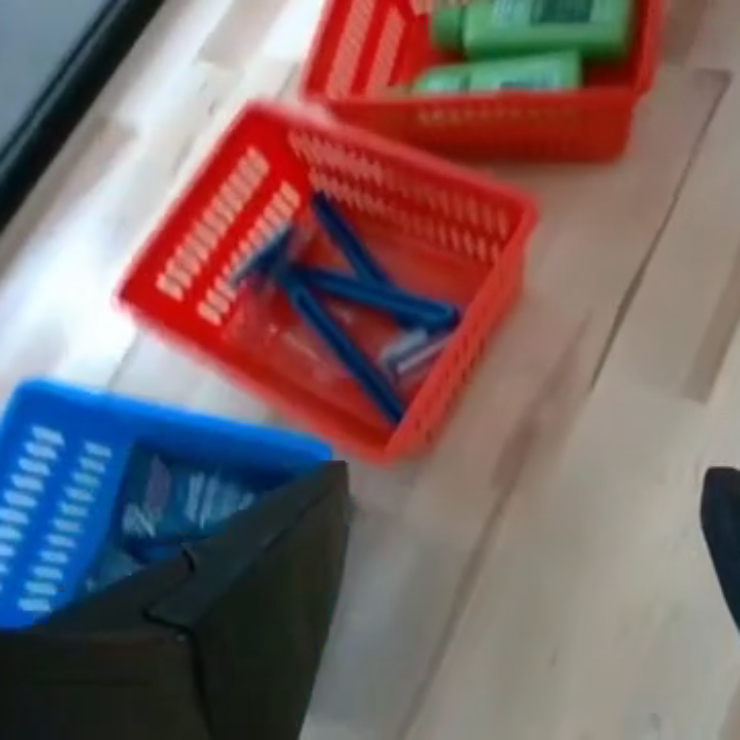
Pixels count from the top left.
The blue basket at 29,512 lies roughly 10.4 in from the fingertips.
